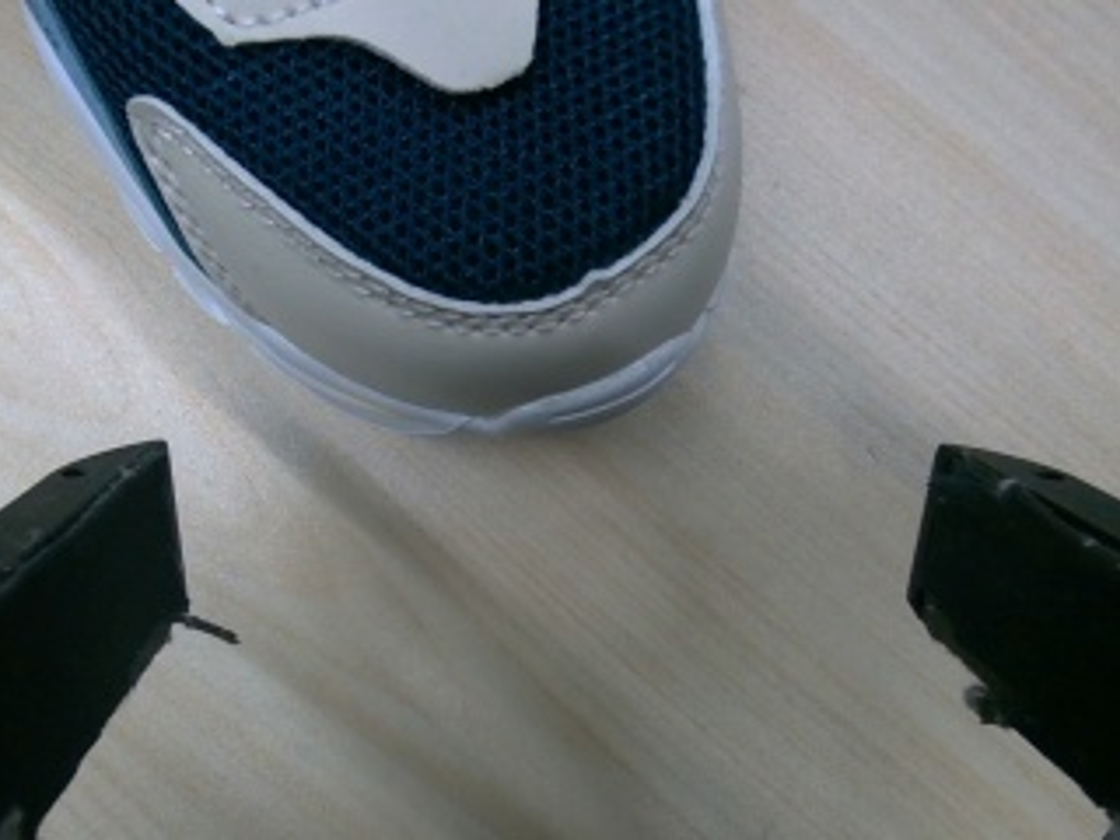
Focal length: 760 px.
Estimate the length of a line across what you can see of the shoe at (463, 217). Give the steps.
Physical span: about 7.6 cm
Edges: (138, 217), (733, 217)
Apparent span = 733 - 138 = 595 px
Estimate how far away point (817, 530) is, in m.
0.127
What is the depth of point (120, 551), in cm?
7.8
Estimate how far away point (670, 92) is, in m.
0.082
